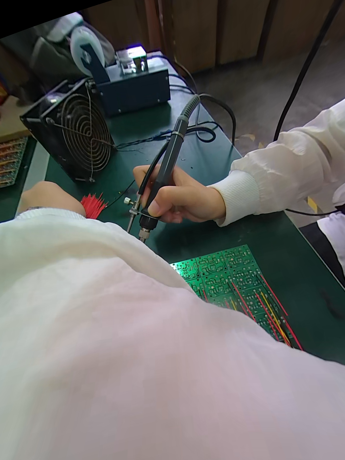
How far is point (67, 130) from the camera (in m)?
0.256
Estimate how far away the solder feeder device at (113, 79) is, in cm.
40.4
